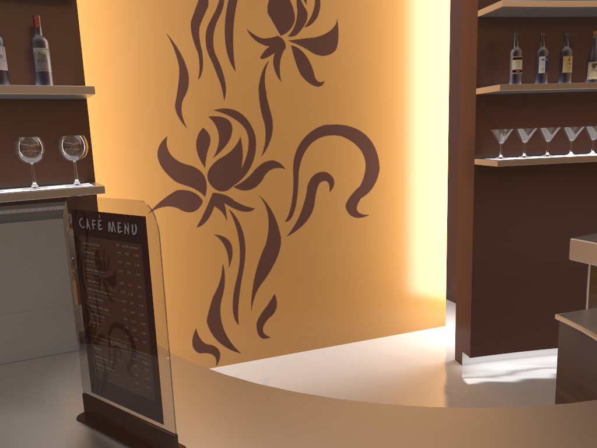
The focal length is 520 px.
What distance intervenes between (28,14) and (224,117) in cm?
136

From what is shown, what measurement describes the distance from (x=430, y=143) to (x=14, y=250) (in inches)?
130

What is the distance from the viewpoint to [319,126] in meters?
3.63

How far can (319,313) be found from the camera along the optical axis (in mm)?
3853

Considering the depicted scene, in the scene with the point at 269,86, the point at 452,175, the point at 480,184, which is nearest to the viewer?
the point at 480,184

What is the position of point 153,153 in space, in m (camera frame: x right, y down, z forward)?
(-0.92, -0.45, 3.29)

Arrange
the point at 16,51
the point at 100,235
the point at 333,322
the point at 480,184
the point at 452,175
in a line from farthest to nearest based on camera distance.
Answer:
the point at 452,175 → the point at 333,322 → the point at 480,184 → the point at 16,51 → the point at 100,235

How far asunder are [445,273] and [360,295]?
77 cm

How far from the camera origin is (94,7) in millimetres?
3050

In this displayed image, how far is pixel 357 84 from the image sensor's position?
3.68 metres

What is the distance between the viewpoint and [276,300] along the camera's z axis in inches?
147

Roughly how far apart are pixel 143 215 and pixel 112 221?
0.08m

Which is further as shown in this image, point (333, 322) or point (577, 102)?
point (333, 322)

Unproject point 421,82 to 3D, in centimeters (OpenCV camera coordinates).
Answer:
(91, -105, 384)

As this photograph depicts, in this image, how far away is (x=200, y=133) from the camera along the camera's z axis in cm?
337

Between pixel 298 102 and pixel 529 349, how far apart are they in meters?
2.29

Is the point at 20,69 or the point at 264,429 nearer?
the point at 264,429

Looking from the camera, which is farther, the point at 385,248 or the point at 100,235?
the point at 385,248

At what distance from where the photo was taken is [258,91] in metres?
3.45

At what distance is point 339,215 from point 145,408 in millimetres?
2998

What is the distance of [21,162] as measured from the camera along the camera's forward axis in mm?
2301

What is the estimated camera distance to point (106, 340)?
0.90 meters

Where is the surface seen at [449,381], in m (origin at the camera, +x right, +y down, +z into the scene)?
(0.97, 1.01, 3.32)
